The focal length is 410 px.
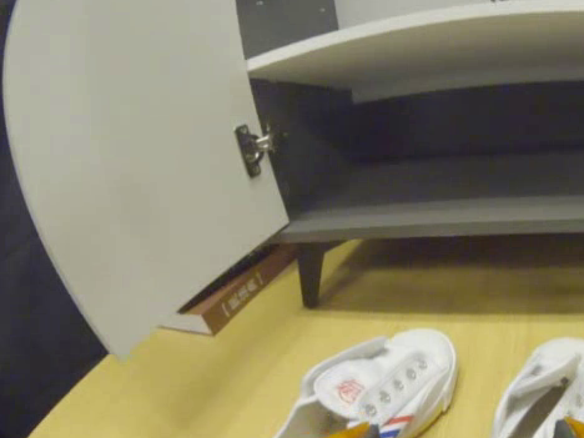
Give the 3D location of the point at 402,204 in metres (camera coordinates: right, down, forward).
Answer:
(0.111, -0.018, 0.396)

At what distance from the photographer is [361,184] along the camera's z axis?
1.678ft

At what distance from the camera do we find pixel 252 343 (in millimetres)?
441

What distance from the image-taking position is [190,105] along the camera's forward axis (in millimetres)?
356

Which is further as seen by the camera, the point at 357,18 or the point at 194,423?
the point at 357,18

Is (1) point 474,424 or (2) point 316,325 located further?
(2) point 316,325

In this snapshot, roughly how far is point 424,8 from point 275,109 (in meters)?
0.30

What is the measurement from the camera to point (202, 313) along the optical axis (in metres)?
0.47

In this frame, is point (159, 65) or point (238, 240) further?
point (238, 240)

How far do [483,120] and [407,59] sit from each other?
185mm

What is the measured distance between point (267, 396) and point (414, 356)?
16.0 cm

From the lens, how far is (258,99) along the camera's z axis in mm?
430

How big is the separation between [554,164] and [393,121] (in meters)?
0.26

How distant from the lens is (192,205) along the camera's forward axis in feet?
1.16

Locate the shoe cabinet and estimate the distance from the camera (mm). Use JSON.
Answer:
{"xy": [513, 190], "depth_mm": 352}

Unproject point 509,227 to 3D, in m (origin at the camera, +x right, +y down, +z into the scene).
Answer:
(0.175, 0.005, 0.290)

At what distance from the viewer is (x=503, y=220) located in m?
0.29

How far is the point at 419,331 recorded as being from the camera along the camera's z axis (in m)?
0.31
